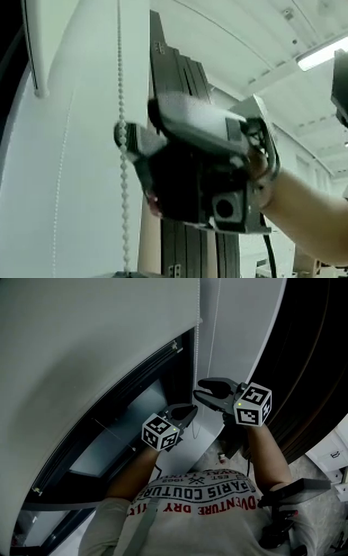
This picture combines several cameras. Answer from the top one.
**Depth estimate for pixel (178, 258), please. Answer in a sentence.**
The estimated depth of pixel (178, 258) from the camera is 349 mm.

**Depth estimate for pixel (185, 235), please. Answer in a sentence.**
The estimated depth of pixel (185, 235) from the camera is 400 mm.

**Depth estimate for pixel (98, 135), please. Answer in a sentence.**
The estimated depth of pixel (98, 135) from the camera is 281 mm.

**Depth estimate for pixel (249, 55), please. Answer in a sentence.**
The estimated depth of pixel (249, 55) from the camera is 2120 mm.

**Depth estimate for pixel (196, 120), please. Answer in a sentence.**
The estimated depth of pixel (196, 120) from the camera is 124 mm.

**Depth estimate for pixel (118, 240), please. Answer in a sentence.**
The estimated depth of pixel (118, 240) from the camera is 232 mm.

